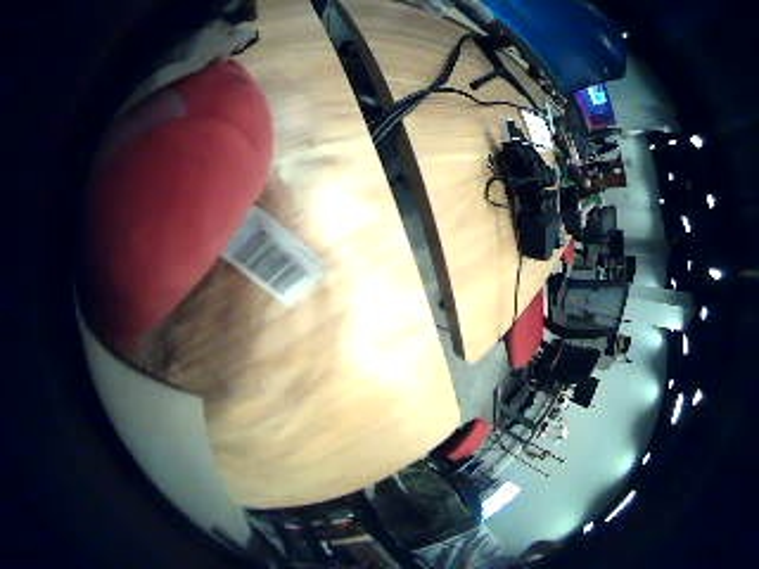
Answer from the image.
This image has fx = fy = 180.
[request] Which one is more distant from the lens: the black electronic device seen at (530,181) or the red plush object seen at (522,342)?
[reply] the red plush object
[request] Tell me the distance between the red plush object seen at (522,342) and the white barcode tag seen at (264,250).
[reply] 114.4 cm
